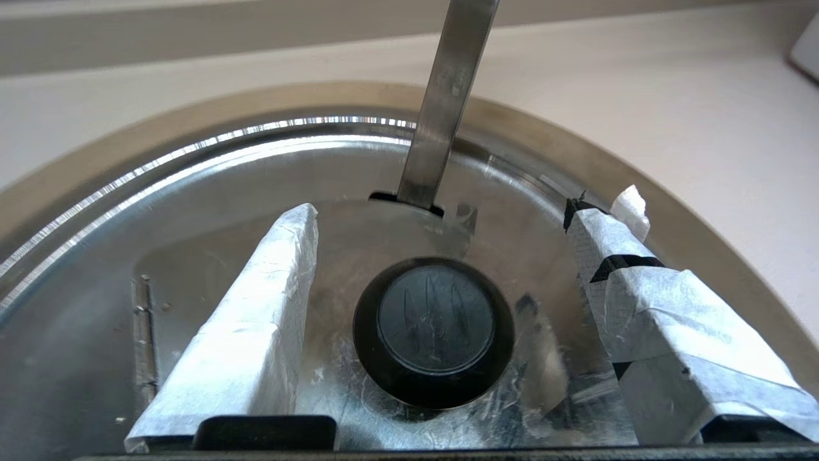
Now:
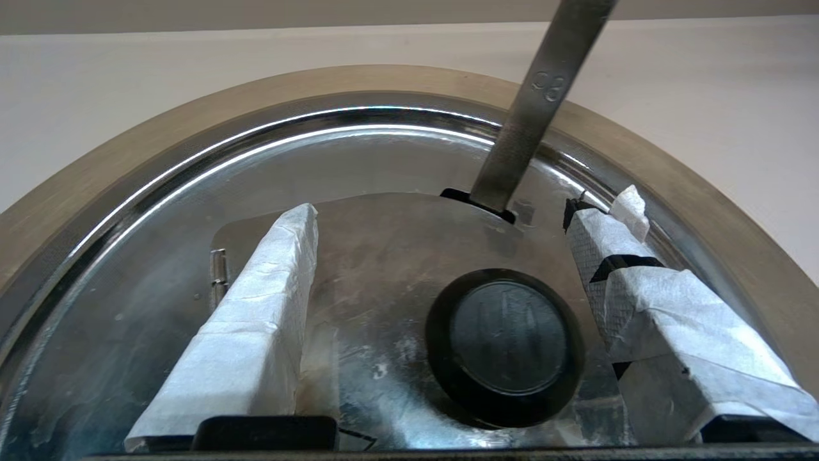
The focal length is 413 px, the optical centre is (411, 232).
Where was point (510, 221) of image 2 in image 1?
[440, 215]
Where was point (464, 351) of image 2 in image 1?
[391, 338]
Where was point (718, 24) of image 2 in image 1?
[617, 22]
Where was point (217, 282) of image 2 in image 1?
[141, 309]
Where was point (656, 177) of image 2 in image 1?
[573, 160]
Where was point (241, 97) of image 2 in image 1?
[162, 125]
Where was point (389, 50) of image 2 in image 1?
[312, 70]
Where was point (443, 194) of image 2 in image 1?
[371, 198]
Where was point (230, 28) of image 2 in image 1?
[149, 61]
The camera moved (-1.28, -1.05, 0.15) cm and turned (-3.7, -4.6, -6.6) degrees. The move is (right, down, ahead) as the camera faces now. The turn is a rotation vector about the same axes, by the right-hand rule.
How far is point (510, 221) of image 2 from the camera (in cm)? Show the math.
Match in image 1: (440, 215)
Lens distortion: small
Corrected for the turn = (440, 215) rotated by (3.7, 4.6, 6.6) degrees = (477, 193)
Shift in x = 477 - 510 = -33 px
Pixels from centre = 477 - 411 = 66 px
Depth = (focal length * move right - pixels from centre * move ahead) / shift = (413 * (-1.28) - 66 * 0.15) / (-33) = (-528.64 - 9.9) / (-33) = -538.54 / (-33) = 16.3 cm
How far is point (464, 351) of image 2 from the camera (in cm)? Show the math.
Match in image 1: (391, 338)
Lens distortion: small
Corrected for the turn = (391, 338) rotated by (3.7, 4.6, 6.6) degrees = (414, 309)
Shift in x = 414 - 464 = -50 px
Pixels from centre = 414 - 411 = 3 px
Depth = (focal length * move right - pixels from centre * move ahead) / shift = (413 * (-1.28) - 3 * 0.15) / (-50) = (-528.64 - 0.45) / (-50) = -529.09 / (-50) = 10.6 cm
